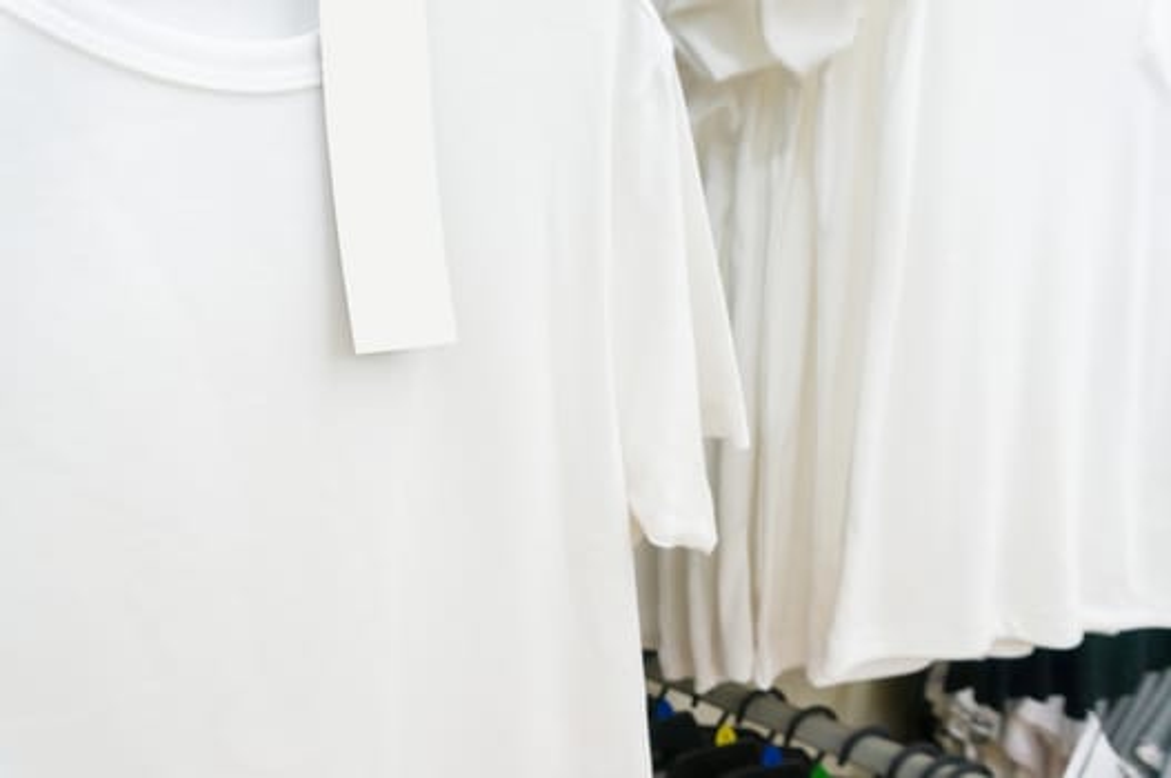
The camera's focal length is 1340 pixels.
1. Estimate how far the point at (529, 423) lies from the point at (1098, 85) in the physical scene. (Unit: centimeters)
28.9 cm.
2. When you look at this photo, can you tell me which of the two, the point at (501, 294) or the point at (1098, 85), is positioned farther away from the camera that took it?
The point at (1098, 85).
3. Please verify whether the lens is less than 100 cm from the t-shirt sleeve located at (667, 312). Reply YES or NO.
YES.
